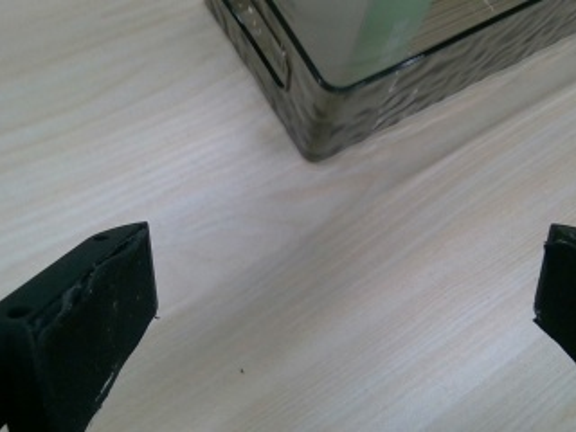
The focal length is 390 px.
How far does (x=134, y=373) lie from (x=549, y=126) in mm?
303

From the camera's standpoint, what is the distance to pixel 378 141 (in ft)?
0.821

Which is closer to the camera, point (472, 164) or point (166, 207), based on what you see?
point (166, 207)

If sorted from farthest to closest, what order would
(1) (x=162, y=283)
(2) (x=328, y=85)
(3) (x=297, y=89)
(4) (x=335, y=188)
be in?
(4) (x=335, y=188)
(1) (x=162, y=283)
(3) (x=297, y=89)
(2) (x=328, y=85)

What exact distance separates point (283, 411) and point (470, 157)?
0.192m

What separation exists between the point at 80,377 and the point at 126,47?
0.815 feet

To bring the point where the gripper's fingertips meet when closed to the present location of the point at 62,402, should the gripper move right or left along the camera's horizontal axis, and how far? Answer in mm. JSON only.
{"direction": "left", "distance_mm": 51}

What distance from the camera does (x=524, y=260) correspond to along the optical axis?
23.1 cm

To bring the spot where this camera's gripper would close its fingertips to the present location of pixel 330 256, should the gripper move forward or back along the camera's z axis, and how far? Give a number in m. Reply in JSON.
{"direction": "forward", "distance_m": 0.113}

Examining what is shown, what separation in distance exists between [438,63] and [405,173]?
0.070 metres

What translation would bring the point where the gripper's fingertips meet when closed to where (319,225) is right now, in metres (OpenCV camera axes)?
(0.003, -0.002, 0.118)

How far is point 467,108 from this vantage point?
262 millimetres

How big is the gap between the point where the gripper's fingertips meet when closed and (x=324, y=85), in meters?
0.086

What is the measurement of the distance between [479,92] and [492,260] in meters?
0.120

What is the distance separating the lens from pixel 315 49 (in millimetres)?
268

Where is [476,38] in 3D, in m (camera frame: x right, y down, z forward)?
(0.096, -0.091, 0.193)

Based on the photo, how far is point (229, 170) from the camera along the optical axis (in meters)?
0.238

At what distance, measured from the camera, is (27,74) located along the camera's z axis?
0.250 metres

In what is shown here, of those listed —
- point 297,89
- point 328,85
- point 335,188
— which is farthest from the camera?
point 335,188

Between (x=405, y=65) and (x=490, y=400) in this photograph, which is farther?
(x=490, y=400)

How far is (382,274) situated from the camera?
0.736 feet

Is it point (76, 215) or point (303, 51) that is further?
point (76, 215)

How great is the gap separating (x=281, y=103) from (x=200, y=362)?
0.151 meters

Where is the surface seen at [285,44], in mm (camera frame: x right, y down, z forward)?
(-1, -81, 183)

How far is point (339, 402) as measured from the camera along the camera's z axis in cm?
20.2

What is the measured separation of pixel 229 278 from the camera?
0.718 feet

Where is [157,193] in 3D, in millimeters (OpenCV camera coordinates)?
(-75, -13, 231)
